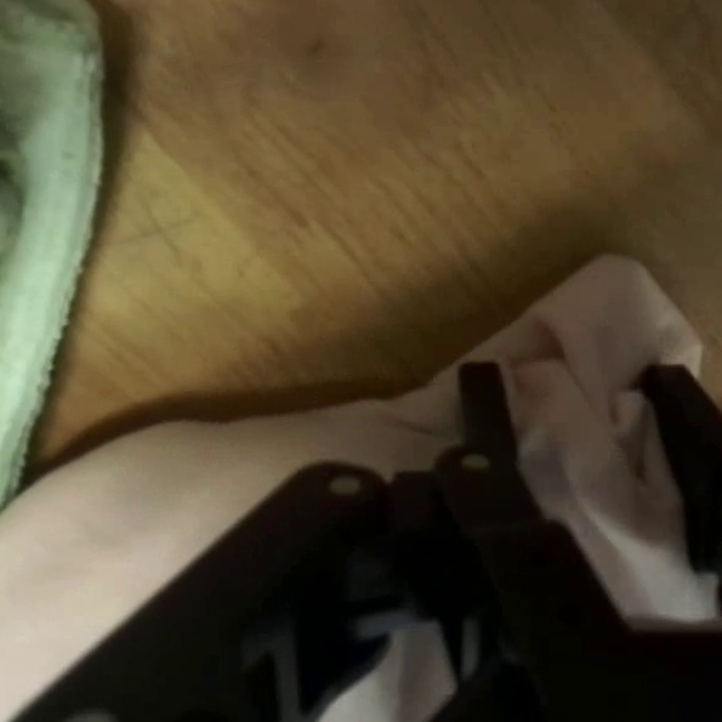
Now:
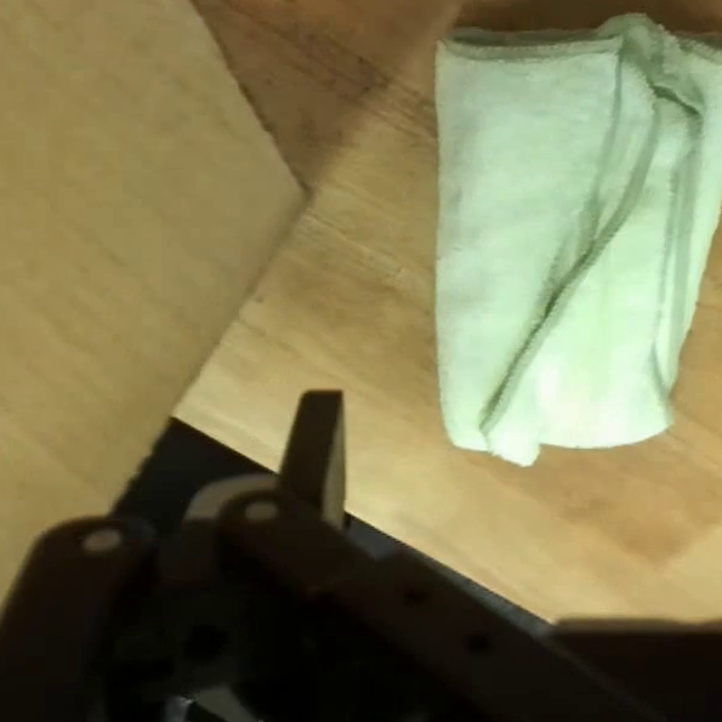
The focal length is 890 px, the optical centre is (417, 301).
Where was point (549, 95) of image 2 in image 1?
out of view
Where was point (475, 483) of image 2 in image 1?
out of view
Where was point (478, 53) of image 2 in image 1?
out of view
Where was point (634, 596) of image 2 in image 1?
out of view
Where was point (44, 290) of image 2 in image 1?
out of view
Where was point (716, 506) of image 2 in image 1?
out of view
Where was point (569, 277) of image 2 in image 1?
out of view
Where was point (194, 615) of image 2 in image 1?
on the gripper
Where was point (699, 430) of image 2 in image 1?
out of view
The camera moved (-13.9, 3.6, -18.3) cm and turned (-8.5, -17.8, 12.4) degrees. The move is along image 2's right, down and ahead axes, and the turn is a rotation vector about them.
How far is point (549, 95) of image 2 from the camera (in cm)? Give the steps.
Match in image 1: out of view, so can't triangulate
Depth by eye ~ 30.7 cm
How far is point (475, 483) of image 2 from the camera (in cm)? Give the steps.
Match in image 1: out of view, so can't triangulate
Depth by eye ~ 47.0 cm
